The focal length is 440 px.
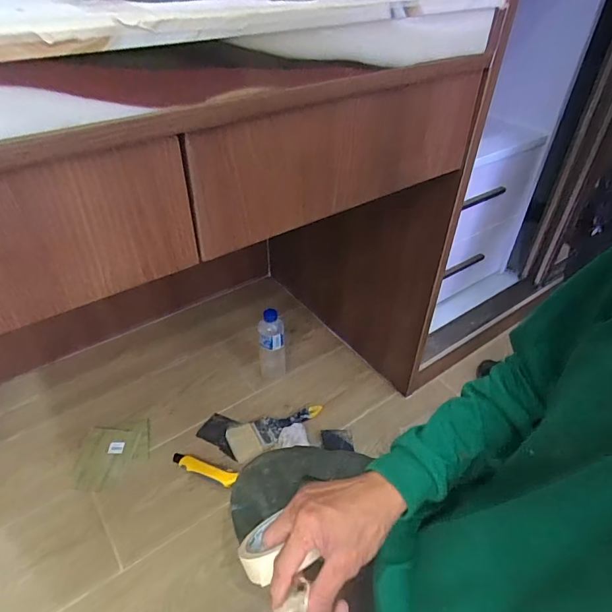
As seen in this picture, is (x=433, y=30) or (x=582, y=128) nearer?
(x=433, y=30)

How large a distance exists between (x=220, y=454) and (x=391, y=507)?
2.146 feet

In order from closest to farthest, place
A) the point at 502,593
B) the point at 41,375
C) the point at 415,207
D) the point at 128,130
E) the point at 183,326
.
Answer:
1. the point at 502,593
2. the point at 128,130
3. the point at 415,207
4. the point at 41,375
5. the point at 183,326

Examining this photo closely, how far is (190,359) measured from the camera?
1.140m

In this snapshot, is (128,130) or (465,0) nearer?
(128,130)

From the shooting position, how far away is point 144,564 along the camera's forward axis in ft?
2.654

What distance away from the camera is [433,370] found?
3.733 feet

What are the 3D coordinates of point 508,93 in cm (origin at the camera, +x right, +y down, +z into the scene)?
(48.6, -51.1, 106.2)

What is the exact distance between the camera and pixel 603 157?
3.817 feet

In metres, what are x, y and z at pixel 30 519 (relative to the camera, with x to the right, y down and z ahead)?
(-0.535, 0.415, 0.859)

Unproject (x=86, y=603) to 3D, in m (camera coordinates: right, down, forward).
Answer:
(-0.378, 0.511, 0.759)

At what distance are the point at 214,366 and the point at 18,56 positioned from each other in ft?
2.944

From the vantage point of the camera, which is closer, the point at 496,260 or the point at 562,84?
the point at 562,84

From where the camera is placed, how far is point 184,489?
91.1cm

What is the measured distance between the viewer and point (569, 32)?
1.053 metres

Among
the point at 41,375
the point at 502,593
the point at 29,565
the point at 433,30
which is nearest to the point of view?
the point at 502,593

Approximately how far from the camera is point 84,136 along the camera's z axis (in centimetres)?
35.8

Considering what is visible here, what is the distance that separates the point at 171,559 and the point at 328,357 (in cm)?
59.8

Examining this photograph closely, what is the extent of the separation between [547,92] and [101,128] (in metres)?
1.173

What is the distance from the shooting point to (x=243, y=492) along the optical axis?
2.549ft

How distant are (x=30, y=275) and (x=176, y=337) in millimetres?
878

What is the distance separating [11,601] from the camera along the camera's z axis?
752 millimetres

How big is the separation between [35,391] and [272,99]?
0.995m
